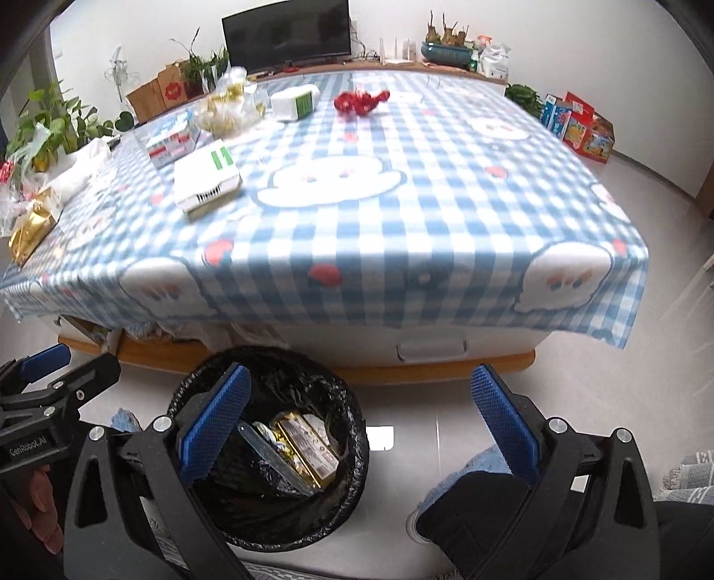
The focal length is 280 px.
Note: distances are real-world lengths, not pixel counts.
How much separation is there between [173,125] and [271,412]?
1.719 feet

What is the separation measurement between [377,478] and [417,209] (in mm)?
514

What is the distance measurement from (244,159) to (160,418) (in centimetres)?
27.1

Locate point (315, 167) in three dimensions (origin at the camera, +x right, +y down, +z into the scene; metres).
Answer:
(-0.044, -0.111, 0.229)

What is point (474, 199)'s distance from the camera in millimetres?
199

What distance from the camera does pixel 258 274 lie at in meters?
0.18

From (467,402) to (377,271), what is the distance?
1.634 feet

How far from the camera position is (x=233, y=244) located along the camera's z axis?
17.6 cm

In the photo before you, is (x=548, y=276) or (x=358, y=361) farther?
(x=358, y=361)

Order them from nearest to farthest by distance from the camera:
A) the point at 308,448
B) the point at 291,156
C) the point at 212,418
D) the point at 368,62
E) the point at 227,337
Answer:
the point at 212,418, the point at 291,156, the point at 227,337, the point at 308,448, the point at 368,62

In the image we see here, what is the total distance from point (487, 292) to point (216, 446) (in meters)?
0.19

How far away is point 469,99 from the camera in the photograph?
37.9 centimetres

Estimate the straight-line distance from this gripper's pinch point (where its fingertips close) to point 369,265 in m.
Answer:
0.07

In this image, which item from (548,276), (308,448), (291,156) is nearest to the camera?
(548,276)

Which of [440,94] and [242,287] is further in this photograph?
[440,94]

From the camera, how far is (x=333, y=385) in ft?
1.04

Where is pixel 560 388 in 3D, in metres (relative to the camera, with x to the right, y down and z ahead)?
(0.494, 0.246, 0.530)

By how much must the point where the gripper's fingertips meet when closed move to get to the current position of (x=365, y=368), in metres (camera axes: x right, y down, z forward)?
(0.001, 0.085, 0.289)

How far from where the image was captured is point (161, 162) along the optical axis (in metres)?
0.27

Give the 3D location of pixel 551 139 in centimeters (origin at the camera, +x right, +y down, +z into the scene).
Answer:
(28.7, -23.1, 30.1)

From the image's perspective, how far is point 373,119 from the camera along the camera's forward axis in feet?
0.98

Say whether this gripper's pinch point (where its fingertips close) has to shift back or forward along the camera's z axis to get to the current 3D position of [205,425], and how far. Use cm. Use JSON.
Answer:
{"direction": "back", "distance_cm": 6.1}

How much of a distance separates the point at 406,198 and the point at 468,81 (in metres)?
0.57

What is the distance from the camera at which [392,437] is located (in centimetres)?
51.0

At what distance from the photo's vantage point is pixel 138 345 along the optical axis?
444 mm

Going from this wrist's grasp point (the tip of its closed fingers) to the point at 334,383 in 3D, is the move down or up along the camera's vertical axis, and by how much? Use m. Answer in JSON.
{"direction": "down", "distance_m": 0.076}

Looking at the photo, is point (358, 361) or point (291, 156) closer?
point (291, 156)
